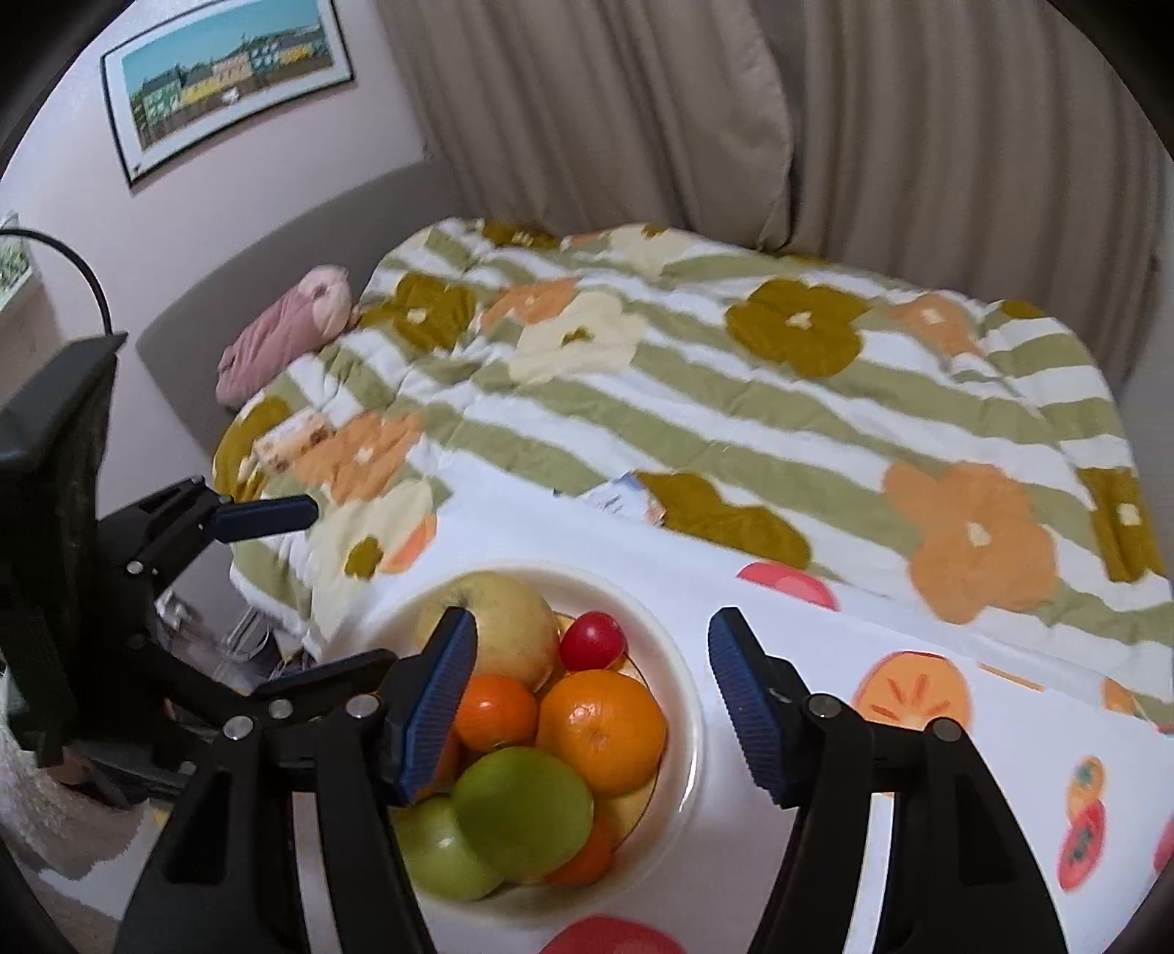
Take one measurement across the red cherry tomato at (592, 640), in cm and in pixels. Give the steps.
Physical span ≈ 3.2 cm
Edge pixels: (560, 643), (625, 638)
Span in pixels = √((625 − 560)² + (643 − 638)²) = 65 px
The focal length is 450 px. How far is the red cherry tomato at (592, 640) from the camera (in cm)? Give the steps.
Depth = focal length × physical span ÷ span in pixels = 450 × 3.2 ÷ 65 = 22.2 cm
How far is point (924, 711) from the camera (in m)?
0.17
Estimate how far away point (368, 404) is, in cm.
78.2
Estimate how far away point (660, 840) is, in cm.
14.6
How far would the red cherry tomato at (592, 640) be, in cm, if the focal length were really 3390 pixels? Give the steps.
Depth = focal length × physical span ÷ span in pixels = 3390 × 3.2 ÷ 65 = 166.9 cm
